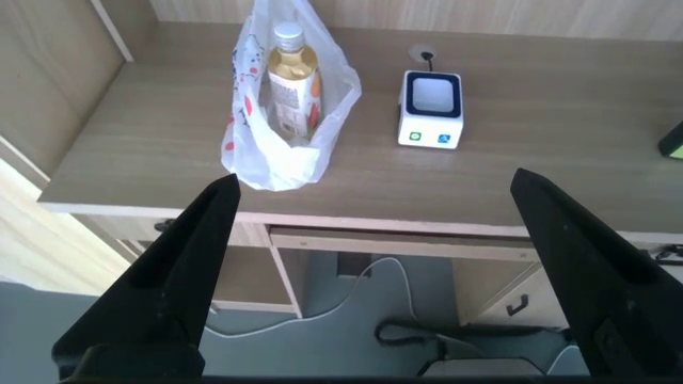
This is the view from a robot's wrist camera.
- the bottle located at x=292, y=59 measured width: 3 inches
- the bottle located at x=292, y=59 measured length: 7 inches
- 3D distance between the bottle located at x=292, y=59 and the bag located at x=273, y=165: 6 inches
